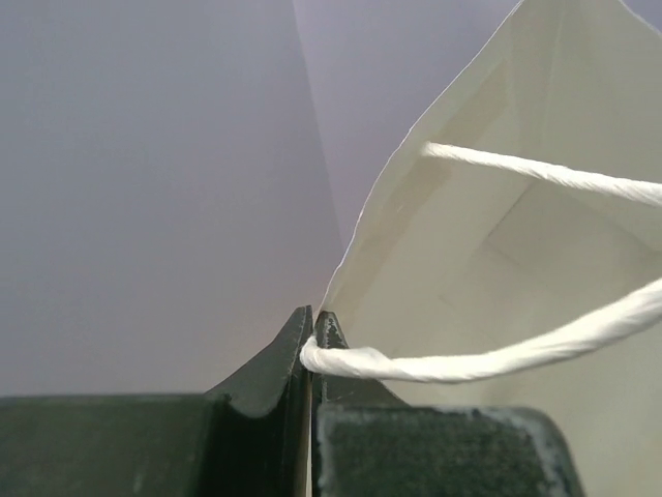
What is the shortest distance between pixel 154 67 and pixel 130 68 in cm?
3.9

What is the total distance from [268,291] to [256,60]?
0.453 metres

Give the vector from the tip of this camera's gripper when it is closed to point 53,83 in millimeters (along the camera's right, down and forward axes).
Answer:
(-325, -221, 318)

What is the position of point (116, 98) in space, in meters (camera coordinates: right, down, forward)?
(-0.285, -0.197, 0.514)

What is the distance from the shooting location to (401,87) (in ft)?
2.549

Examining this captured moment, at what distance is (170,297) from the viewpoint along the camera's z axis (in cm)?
65.3

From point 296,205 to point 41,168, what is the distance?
50.8cm

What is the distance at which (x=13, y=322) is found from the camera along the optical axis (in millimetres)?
464

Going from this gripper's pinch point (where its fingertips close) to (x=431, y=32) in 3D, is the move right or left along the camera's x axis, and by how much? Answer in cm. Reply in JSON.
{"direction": "right", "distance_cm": 16.9}

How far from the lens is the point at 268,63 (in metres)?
0.756

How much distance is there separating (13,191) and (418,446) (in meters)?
0.564

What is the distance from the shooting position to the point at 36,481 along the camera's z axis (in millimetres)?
29

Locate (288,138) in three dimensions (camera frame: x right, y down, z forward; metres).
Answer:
(-0.104, -0.238, 0.845)

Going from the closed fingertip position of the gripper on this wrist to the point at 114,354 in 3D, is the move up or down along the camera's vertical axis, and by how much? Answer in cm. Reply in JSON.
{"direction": "down", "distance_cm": 12.5}

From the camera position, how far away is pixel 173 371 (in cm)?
67.7

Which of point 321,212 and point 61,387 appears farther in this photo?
point 321,212

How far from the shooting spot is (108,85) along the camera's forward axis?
504 millimetres

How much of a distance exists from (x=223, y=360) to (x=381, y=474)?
2.647 feet

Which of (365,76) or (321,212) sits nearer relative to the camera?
(365,76)

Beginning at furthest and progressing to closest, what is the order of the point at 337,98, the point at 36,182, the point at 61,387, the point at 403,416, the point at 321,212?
the point at 321,212, the point at 337,98, the point at 61,387, the point at 36,182, the point at 403,416

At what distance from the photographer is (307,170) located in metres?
0.925

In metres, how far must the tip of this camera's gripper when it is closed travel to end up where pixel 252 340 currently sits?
0.736

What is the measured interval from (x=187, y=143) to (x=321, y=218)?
43.6 centimetres

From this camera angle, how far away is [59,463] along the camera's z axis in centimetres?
3.0

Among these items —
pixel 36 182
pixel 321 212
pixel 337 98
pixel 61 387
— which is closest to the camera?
pixel 36 182

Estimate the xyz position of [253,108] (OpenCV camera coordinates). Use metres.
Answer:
(-0.155, -0.265, 0.742)
